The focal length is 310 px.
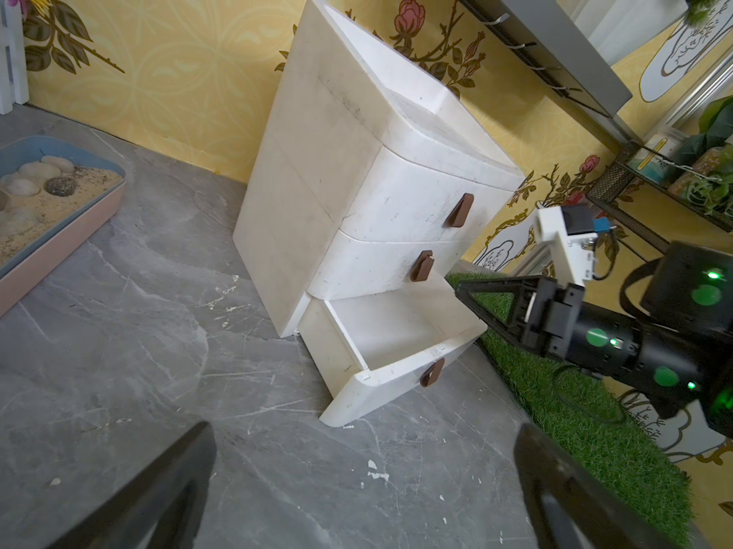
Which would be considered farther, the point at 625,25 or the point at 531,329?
the point at 625,25

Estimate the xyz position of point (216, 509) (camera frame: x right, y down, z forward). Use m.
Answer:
(-0.109, 0.159, 0.223)

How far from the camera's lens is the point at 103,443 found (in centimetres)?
21.5

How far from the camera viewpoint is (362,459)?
304 mm

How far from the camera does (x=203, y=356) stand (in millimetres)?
292

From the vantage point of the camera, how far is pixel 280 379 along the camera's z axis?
0.317 metres

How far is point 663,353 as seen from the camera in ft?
0.896

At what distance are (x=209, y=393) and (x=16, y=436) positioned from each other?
0.116 meters

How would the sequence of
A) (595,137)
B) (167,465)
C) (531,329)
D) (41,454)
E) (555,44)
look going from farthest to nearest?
(595,137)
(555,44)
(531,329)
(41,454)
(167,465)

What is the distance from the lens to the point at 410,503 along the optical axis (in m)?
0.300

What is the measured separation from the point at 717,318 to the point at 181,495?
0.383 m

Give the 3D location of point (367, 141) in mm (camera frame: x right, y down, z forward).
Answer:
(0, -96, 233)

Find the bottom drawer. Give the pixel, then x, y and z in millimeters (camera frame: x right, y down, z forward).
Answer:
[397, 369], at (30, 85, 298)

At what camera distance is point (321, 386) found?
1.103 ft

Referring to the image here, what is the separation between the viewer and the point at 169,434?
238 millimetres

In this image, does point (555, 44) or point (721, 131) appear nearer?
point (555, 44)

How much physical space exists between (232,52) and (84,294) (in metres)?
0.362

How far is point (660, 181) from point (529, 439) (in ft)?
2.581
